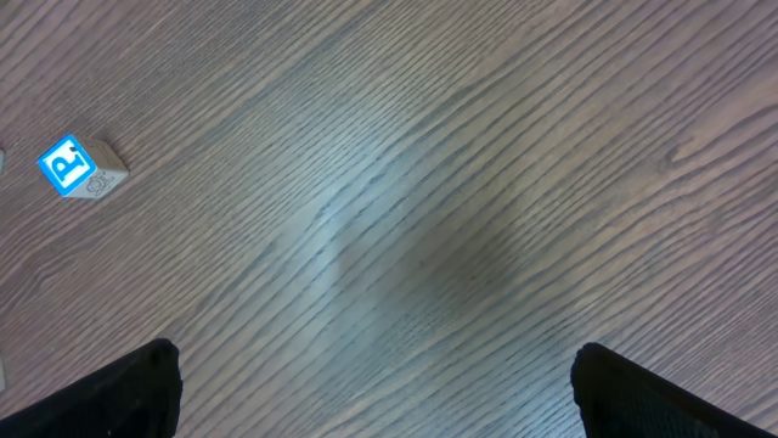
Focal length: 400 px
**how far do the fingers have to go forward to get to the blue-faced cube
A) 2.1 inches
B) 6.5 inches
C) 11.4 inches
D) 3.7 inches**
B) 6.5 inches

**Compute the lateral displacement of the blue-faced cube from the center of the fingertips.
A) 7.6 inches left
B) 7.6 inches right**
A) 7.6 inches left

